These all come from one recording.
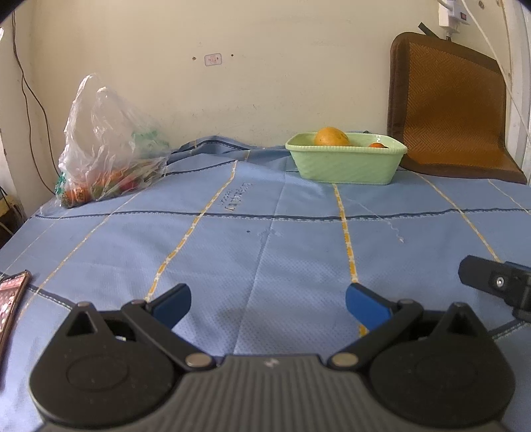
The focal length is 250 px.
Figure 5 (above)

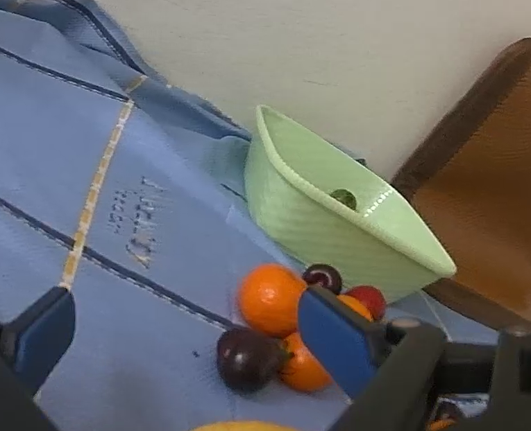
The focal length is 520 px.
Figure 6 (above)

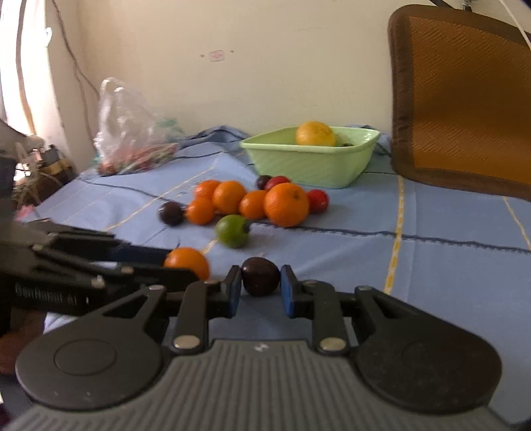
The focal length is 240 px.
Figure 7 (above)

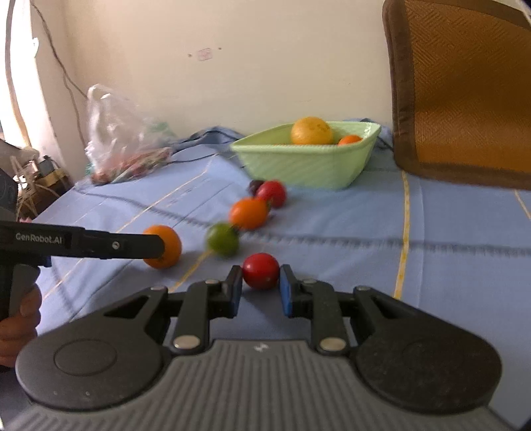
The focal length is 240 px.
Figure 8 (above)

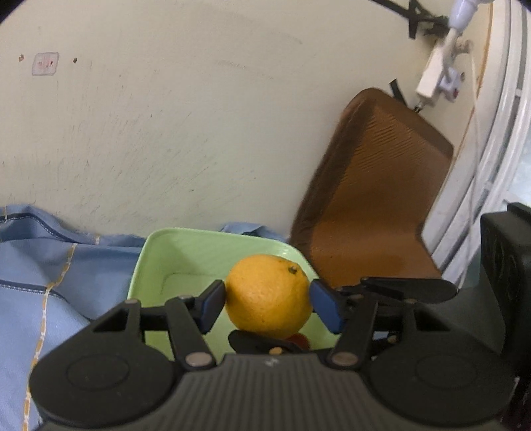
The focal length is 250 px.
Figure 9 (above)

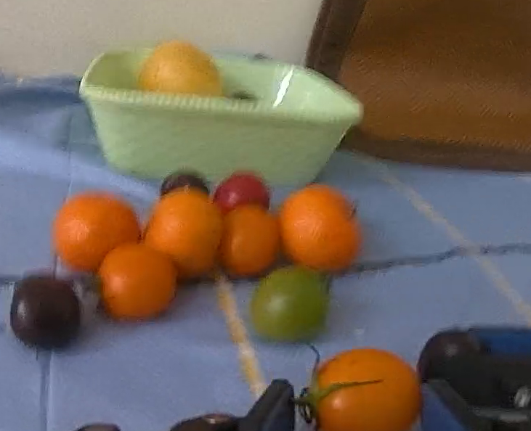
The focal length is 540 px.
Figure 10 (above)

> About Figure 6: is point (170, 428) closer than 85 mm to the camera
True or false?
false
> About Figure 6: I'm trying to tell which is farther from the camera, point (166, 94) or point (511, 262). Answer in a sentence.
Point (511, 262) is further away.
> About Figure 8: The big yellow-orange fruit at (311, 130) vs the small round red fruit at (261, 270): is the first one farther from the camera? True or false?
true
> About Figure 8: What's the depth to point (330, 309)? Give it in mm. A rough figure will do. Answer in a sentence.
Point (330, 309) sits about 76 mm away.
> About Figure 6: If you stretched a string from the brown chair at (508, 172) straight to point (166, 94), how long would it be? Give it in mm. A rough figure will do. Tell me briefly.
About 409 mm apart.
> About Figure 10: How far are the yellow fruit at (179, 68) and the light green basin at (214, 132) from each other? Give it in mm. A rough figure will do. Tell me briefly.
Estimated: 107 mm.
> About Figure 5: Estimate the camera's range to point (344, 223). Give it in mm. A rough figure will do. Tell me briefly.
Roughly 243 mm.
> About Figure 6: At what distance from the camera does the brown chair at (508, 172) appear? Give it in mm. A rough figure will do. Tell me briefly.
Estimated at 575 mm.
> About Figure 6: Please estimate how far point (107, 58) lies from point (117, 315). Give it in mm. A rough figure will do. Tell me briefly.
Approximately 276 mm.
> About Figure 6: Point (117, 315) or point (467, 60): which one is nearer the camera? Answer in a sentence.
It looks like point (117, 315) is nearer.
